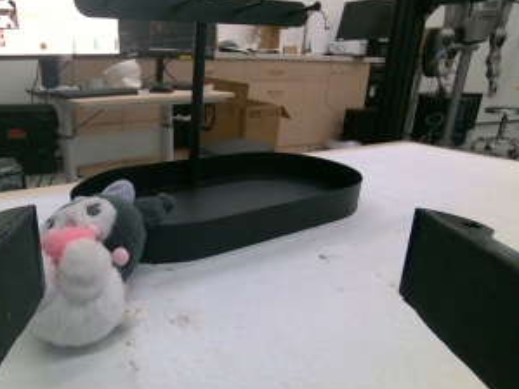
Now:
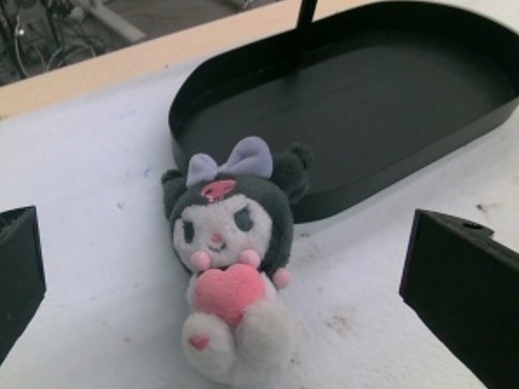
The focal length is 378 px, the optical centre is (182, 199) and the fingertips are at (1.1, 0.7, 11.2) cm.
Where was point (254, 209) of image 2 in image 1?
[103, 203]
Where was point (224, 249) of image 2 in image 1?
[73, 227]
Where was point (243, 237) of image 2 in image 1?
[90, 218]
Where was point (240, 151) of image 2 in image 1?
[111, 188]
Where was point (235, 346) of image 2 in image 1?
[56, 276]
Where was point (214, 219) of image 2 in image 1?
[71, 210]
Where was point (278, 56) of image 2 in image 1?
[177, 180]
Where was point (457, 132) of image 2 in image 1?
[296, 201]
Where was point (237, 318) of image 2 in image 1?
[61, 249]
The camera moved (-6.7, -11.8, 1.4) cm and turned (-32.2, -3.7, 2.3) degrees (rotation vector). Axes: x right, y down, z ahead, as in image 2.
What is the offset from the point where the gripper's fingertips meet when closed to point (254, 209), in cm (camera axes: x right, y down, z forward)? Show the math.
Match in image 1: (103, 203)
Lens distortion: small
Corrected for the turn = (103, 203) rotated by (32.2, 3.7, -2.3) degrees = (113, -28)
Parallax in y = -28 − 209 = -237 px
Pixels from centre = -28 − 199 = -227 px
Depth = (focal length × move down − pixels from centre × move ahead) / parallax = (378 × (-11.8) − (-227) × 1.4) / (-237) = (-4460.4 − (-317.8)) / (-237) = -4142.6 / (-237) = 17.5 cm
Right of the camera = (x − centre x) × depth / focal length = (254 − 182) × 17.5 / 378 = 3.3 cm
Down from the camera = (y − centre y) × depth / focal length = (209 − 199) × 17.5 / 378 = 0.5 cm
Offset = (right, down, depth) − fingertips = (3.3, 0.5, 17.5) − (1.1, 0.7, 11.2) = (2.2, -0.2, 6.3) cm
Would the fingertips close on that exact spot? no
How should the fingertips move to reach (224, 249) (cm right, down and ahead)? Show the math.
Match in image 1: (73, 227)
Lens distortion: small
Corrected for the turn = (73, 227) rotated by (32.2, 3.7, -2.3) degrees = (85, 5)
Parallax in y = 5 − 249 = -244 px
Pixels from centre = 5 − 199 = -194 px
Depth = (focal length × move down − pixels from centre × move ahead) / parallax = (378 × (-11.8) − (-194) × 1.4) / (-244) = (-4460.4 − (-271.6)) / (-244) = -4188.8 / (-244) = 17.2 cm
Right of the camera = (x − centre x) × depth / focal length = (224 − 182) × 17.2 / 378 = 1.9 cm
Down from the camera = (y − centre y) × depth / focal length = (249 − 199) × 17.2 / 378 = 2.3 cm
Offset = (right, down, depth) − fingertips = (1.9, 2.3, 17.2) − (1.1, 0.7, 11.2) = (0.8, 1.6, 6.0) cm
Would the fingertips close on that exact spot? no
